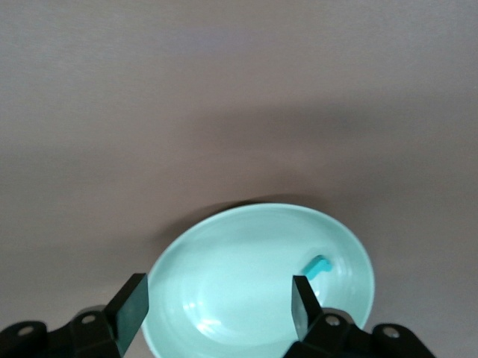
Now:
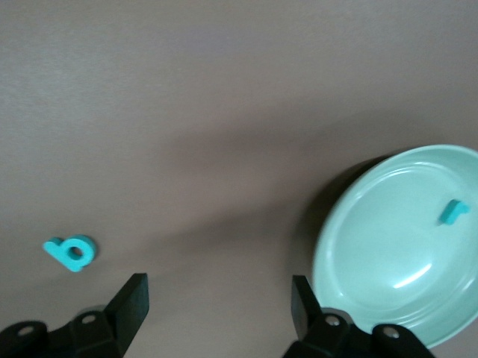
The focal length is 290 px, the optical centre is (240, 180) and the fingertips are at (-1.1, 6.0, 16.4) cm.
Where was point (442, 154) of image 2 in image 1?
[312, 216]
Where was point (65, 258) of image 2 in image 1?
out of view
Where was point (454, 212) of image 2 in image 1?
[315, 268]
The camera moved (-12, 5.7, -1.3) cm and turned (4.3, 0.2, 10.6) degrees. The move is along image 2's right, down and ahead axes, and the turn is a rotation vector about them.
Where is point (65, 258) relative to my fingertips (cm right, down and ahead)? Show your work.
Same point in image 1: out of view, so can't triangulate
Depth by eye ≈ 21.2 cm
Right of the camera ≈ -13.0 cm
Down from the camera ≈ 5.8 cm
Offset = (right, down, depth) - fingertips = (-13.0, 5.8, 21.2) - (-1.1, 6.0, 16.4) = (-11.9, -0.2, 4.8) cm
Would closing now pinch that exact spot? no
